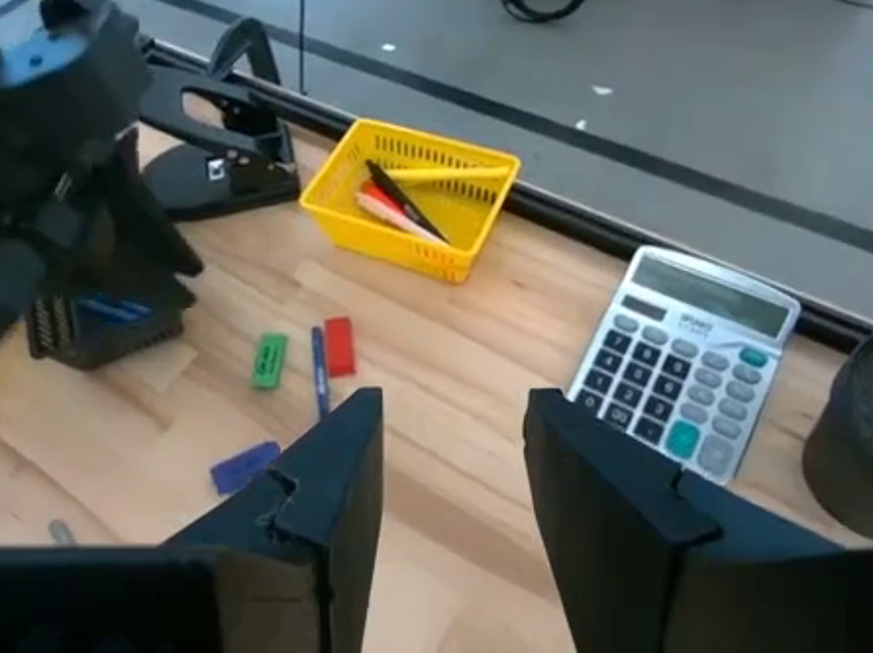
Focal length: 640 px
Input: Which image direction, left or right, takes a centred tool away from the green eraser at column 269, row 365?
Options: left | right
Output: right
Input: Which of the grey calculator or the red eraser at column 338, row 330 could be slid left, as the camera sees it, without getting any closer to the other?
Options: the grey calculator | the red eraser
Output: the red eraser
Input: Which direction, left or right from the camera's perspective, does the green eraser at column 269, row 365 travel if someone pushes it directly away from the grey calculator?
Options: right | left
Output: left
